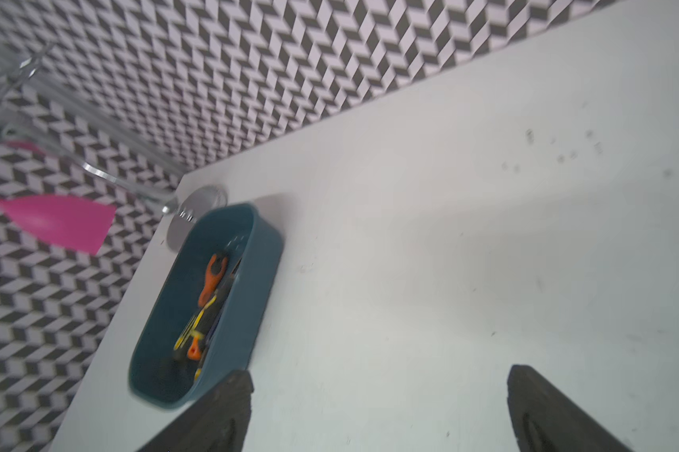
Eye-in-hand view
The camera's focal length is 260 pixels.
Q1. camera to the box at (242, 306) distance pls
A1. approximately 0.328 meters

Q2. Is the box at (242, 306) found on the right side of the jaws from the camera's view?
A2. no

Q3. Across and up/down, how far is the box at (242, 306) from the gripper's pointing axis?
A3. left by 0.151 meters, down by 0.144 meters

